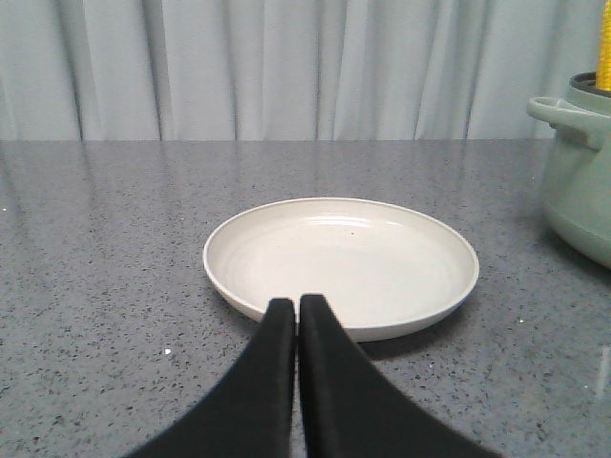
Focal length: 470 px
Which has the larger distance to the camera, pixel (564, 299) or pixel (348, 14)?

I think pixel (348, 14).

Could you figure out which of the white plate located at (341, 262) and pixel (404, 72) is farther away?

Pixel (404, 72), I'd say.

What depth would a depth sensor at the camera report for pixel (193, 272)?

Somewhere near 37.1 cm.

